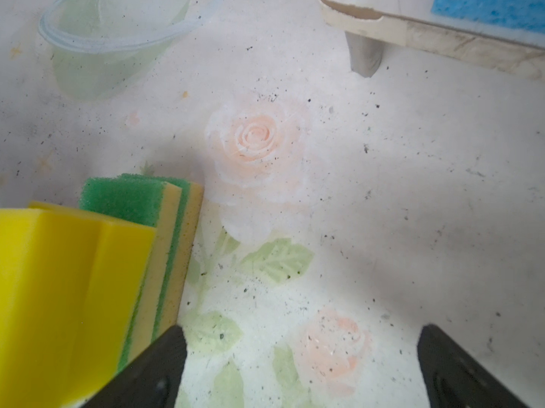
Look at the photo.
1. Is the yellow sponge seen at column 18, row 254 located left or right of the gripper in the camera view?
left
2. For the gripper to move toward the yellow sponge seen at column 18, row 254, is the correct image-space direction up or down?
up
